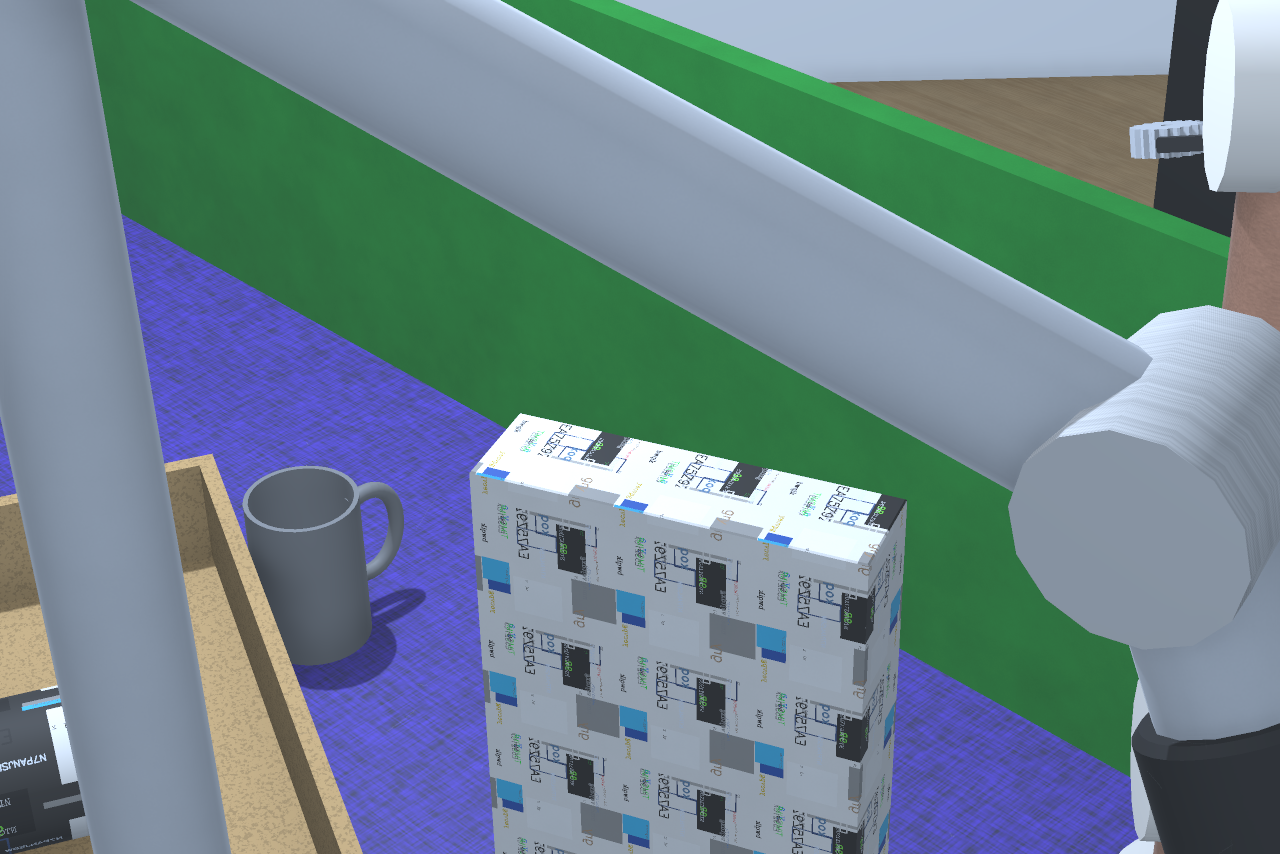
From where the camera stands, is the gear located at x=1156, y=130 or the spot at pixel x=1009, y=475 closer?
Answer:
The spot at pixel x=1009, y=475.
From where the camera stands, is the mug located at x=317, y=559 or the spot at pixel x=502, y=43 closer?
Answer:
The spot at pixel x=502, y=43.
Report the depth value at the spot at pixel x=198, y=554.
Answer:
Maybe 1.54 metres.
